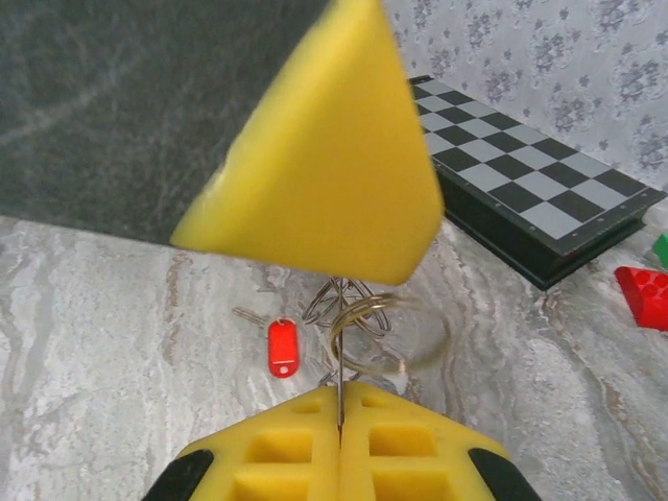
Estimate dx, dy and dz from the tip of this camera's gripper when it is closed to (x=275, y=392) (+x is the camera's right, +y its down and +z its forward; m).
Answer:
(-0.043, 0.063, 0.187)

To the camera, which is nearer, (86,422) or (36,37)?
(36,37)

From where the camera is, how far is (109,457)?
0.245 m

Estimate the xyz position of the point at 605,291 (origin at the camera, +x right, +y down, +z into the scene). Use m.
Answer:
(0.242, 0.037, 0.362)

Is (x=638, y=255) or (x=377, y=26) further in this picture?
(x=638, y=255)

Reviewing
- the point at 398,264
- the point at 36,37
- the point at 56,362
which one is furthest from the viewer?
the point at 56,362

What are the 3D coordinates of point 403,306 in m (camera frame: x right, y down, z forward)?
(0.053, 0.043, 0.320)

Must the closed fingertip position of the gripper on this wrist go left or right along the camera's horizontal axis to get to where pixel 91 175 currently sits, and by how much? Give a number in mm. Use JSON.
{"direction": "left", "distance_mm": 24}

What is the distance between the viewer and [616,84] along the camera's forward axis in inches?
19.60

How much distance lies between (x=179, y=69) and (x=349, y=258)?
0.029 metres

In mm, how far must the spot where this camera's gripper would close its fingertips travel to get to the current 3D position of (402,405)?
19

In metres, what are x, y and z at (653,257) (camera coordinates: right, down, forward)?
(0.315, 0.006, 0.399)

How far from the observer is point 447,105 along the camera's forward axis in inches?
21.29

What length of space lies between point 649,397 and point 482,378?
11.9cm

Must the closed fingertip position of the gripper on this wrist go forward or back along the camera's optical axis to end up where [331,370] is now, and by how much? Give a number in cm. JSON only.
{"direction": "forward", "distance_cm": 20.2}

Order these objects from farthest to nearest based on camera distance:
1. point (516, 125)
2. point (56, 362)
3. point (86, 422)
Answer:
point (516, 125) > point (56, 362) > point (86, 422)

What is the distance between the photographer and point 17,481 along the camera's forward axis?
234mm

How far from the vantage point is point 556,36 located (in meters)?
0.529

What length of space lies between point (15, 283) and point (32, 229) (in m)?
0.074

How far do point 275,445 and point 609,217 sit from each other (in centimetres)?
40.7

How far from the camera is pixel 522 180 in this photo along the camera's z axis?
1.361 feet

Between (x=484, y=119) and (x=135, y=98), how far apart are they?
0.544 meters

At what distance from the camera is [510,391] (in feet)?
0.944

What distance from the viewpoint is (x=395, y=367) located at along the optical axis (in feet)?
0.980

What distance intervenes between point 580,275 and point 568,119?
0.289 meters

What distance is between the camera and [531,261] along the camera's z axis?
362 mm

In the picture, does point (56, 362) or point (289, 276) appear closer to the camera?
point (56, 362)
